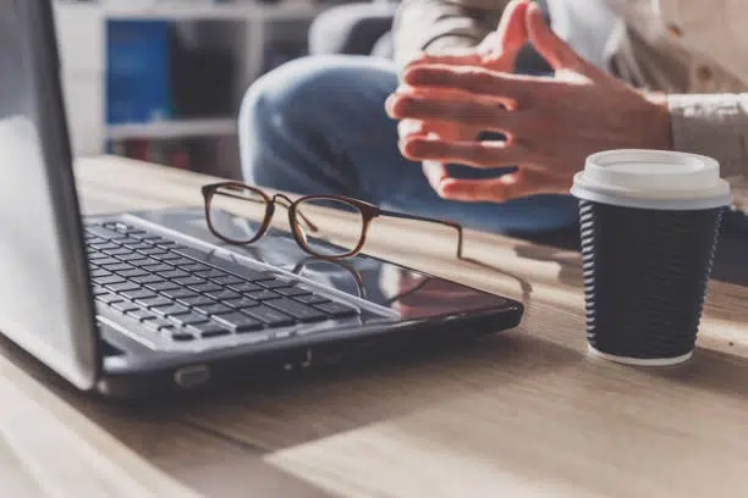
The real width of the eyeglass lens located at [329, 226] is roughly 46 mm.
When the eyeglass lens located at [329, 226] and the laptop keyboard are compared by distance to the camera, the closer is the laptop keyboard.
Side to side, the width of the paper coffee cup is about 73 mm.
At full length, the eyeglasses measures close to 191 mm.
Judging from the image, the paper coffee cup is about 119 mm long.
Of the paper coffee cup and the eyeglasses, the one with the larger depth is the eyeglasses.
